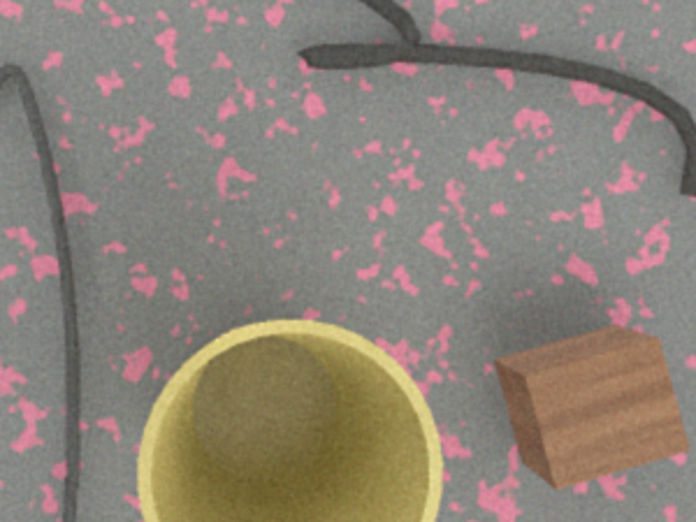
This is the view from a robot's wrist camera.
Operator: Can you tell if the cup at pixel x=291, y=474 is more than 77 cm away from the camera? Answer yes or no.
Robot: No
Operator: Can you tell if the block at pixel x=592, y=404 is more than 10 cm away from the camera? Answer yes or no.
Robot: Yes
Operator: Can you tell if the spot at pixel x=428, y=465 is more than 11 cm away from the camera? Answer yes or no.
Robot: Yes
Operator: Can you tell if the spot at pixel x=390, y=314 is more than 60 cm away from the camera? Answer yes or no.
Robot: No
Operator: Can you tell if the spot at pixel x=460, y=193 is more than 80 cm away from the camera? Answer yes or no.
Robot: No
